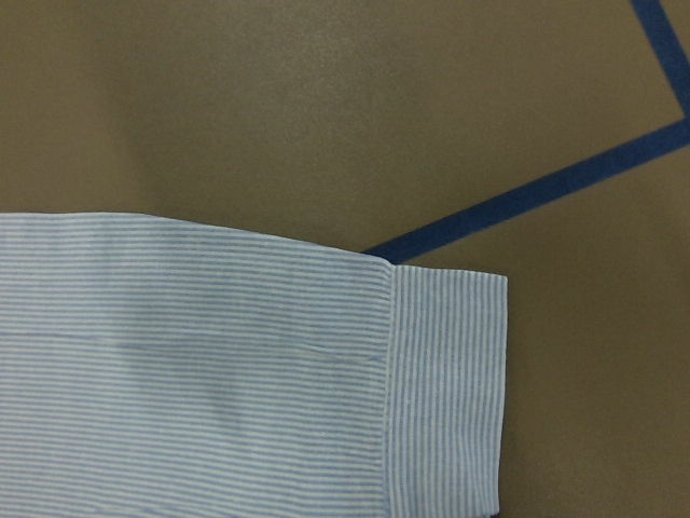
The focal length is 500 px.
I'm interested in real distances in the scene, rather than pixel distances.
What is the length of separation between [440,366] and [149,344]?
113 millimetres

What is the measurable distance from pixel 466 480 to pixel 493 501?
0.039ft

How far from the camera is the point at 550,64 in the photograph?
0.194 meters

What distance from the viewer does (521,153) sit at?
19.3 cm

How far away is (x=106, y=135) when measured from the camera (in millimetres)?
210

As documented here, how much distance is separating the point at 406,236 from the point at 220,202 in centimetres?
7.7

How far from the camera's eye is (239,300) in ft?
0.636

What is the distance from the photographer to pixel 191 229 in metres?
0.200

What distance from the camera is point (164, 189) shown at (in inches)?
8.10

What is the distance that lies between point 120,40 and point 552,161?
0.185 meters

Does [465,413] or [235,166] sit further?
[235,166]

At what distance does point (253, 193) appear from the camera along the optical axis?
0.202 metres

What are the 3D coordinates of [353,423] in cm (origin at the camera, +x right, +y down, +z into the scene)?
(0.2, 6.1, 18.4)

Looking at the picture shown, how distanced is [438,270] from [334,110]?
7.6cm

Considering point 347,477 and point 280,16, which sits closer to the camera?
point 347,477

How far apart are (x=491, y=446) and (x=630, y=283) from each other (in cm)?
8.0

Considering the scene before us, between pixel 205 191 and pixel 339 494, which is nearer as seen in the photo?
pixel 339 494

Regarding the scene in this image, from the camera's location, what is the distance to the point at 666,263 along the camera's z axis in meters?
0.185

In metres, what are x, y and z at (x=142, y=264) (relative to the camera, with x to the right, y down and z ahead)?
(-0.082, 0.003, 0.201)

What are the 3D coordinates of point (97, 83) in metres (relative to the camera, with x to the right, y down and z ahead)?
(-0.106, -0.074, 0.211)

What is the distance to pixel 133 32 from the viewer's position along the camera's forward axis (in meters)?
0.211
